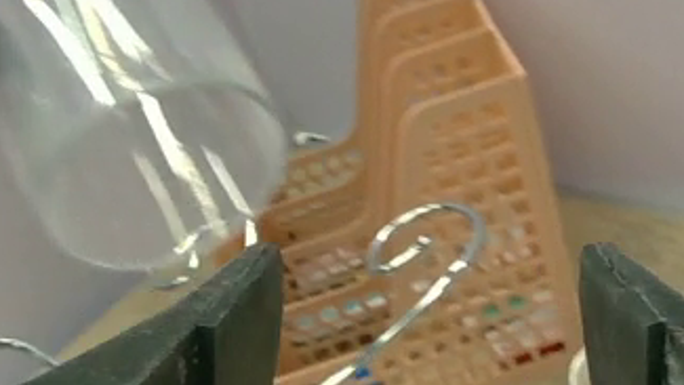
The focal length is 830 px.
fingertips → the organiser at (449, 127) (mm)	387
